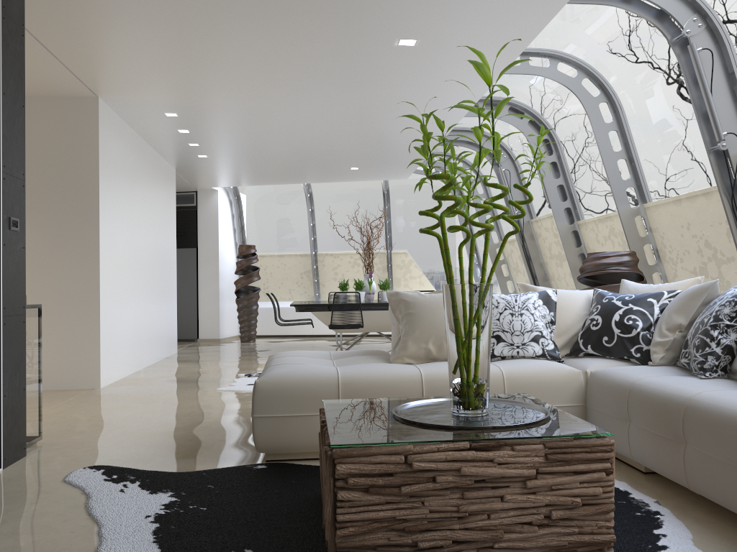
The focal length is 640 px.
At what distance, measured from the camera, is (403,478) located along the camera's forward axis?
2.07 m

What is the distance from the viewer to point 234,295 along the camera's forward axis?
13.0 meters

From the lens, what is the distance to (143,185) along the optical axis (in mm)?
8106

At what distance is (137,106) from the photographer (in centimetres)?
669

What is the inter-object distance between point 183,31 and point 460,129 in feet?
17.0

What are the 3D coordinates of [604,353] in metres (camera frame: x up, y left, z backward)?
(-0.46, -1.40, -3.80)

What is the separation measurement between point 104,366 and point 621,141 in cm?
564

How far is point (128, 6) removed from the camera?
173 inches

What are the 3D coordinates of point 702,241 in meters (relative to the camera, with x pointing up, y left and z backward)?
(0.31, -2.92, -5.59)

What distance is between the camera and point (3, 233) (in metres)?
3.43

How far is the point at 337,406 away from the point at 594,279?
3.89m

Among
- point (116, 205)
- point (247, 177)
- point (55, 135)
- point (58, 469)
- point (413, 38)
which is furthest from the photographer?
point (247, 177)

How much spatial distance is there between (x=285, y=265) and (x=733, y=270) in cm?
929

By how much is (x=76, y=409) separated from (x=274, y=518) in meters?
3.27

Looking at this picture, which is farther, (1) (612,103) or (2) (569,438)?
(1) (612,103)

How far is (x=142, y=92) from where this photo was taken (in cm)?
624

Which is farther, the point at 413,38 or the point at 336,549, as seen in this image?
the point at 413,38

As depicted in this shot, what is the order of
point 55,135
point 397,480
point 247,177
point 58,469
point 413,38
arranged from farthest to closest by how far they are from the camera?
point 247,177, point 55,135, point 413,38, point 58,469, point 397,480

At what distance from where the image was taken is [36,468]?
341 centimetres

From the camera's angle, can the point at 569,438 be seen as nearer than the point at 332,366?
Yes

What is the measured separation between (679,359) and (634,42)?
11.2 feet

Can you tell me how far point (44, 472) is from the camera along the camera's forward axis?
332 cm

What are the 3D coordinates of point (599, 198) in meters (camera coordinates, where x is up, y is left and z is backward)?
(0.89, -2.63, -7.27)
